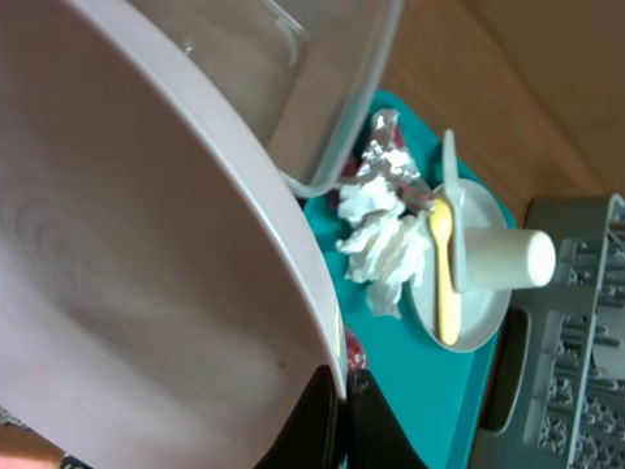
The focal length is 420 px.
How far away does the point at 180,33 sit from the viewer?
0.310m

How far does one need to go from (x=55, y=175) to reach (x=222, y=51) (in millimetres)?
255

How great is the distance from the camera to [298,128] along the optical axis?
0.362 meters

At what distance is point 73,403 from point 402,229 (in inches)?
10.57

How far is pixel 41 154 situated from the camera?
102 millimetres

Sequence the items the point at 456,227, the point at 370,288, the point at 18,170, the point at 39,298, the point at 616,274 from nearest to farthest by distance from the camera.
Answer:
the point at 18,170 < the point at 39,298 < the point at 370,288 < the point at 456,227 < the point at 616,274

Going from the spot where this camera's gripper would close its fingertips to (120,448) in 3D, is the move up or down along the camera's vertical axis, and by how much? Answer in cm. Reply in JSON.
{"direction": "down", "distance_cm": 3.8}

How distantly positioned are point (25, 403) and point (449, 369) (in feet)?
1.335

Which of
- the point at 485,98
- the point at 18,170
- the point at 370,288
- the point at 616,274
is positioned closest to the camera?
the point at 18,170

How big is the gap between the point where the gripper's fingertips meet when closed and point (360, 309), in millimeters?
296

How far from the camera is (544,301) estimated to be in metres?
0.511

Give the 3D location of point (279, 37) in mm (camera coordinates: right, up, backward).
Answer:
(-27, 165, -357)

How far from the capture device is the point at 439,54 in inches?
18.67

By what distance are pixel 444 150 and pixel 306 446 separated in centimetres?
41.2

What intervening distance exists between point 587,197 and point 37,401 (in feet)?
1.980

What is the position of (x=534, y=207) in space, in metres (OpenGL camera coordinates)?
(0.316, 0.038, -0.579)

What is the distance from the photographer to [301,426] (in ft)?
0.215

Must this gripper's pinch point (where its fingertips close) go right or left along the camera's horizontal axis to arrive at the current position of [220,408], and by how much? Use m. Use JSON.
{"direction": "left", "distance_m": 0.034}

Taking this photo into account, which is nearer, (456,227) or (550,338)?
(456,227)

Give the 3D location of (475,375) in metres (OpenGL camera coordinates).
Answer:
(0.188, -0.162, -0.472)

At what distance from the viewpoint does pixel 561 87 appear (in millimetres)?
571

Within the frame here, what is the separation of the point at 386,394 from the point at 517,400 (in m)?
0.183

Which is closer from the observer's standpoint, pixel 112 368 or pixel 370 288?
pixel 112 368

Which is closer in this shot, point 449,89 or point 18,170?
point 18,170

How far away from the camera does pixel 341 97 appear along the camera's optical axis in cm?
31.6

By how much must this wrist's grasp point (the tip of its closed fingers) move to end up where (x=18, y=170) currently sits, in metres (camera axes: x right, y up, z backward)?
(-0.078, 0.050, -0.013)

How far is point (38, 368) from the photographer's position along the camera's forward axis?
0.471 feet
